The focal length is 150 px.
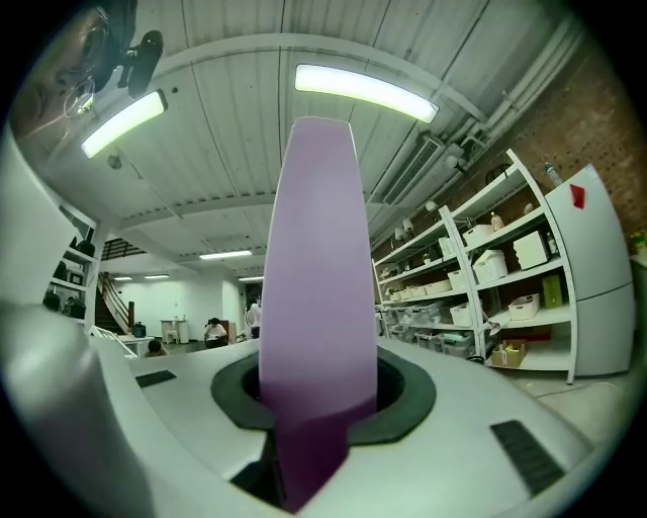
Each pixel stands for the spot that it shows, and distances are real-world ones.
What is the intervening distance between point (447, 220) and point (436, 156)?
87.6cm

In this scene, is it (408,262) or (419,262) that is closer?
(408,262)

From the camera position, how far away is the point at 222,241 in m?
3.488

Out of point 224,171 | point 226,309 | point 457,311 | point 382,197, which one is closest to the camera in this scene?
point 457,311

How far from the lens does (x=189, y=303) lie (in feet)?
14.327

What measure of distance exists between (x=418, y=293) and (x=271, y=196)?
9.196 feet

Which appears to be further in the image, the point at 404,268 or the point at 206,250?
the point at 206,250

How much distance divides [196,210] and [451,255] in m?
3.758

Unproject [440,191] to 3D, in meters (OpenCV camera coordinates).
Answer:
(1.961, -1.107, 2.123)

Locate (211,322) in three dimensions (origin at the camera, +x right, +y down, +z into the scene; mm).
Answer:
(-3201, 1853, 3555)

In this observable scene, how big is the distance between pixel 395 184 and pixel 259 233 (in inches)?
119.59

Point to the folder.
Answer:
[317,284]

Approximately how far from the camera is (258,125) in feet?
4.198

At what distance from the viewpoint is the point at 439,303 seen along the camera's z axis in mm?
1871

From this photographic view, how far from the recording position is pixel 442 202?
7.238 feet

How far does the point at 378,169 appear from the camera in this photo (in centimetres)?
214.2

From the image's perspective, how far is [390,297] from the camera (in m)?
2.814

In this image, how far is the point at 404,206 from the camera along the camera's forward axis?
265.5 cm
